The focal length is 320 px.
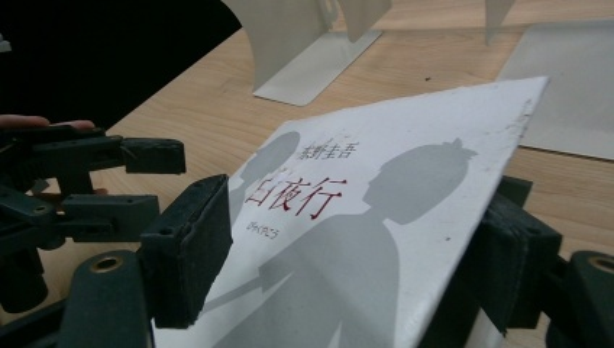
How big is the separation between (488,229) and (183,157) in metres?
0.197

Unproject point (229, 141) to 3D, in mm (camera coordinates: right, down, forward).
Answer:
(-74, -31, 302)

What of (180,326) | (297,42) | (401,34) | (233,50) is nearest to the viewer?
(180,326)

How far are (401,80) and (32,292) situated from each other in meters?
0.299

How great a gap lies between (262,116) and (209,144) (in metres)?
0.060

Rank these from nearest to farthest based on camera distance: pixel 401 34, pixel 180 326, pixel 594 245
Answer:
1. pixel 180 326
2. pixel 594 245
3. pixel 401 34

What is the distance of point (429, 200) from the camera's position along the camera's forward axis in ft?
0.241

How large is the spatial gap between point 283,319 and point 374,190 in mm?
41

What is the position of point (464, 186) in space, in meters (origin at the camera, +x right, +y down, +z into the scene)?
(0.035, 0.003, 0.071)

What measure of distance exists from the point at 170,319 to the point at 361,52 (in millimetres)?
311

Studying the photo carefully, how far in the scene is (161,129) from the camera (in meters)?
0.382

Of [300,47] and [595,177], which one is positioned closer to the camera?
[595,177]

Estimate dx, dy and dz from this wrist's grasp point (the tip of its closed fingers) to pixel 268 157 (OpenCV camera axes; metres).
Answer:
(-0.031, -0.016, 0.071)

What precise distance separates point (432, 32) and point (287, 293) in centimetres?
29.7

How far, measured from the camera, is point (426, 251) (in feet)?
0.216

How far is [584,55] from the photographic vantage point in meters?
0.198

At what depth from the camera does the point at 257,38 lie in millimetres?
328

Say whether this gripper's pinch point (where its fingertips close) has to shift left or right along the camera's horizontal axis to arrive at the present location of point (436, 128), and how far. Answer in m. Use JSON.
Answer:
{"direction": "right", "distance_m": 0.029}

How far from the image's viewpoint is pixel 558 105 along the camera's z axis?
0.180 m

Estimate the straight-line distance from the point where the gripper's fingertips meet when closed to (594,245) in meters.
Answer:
0.113

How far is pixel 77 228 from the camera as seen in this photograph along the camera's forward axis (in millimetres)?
143

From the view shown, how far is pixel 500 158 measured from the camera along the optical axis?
7.1 centimetres

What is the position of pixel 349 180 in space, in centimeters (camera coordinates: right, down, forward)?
(1.3, 0.2, 9.8)

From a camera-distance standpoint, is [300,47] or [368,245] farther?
[300,47]

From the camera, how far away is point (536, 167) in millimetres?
161

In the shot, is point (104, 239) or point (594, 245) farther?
point (104, 239)

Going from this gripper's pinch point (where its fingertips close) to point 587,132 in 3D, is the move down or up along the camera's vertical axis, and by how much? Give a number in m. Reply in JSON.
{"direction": "up", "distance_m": 0.028}
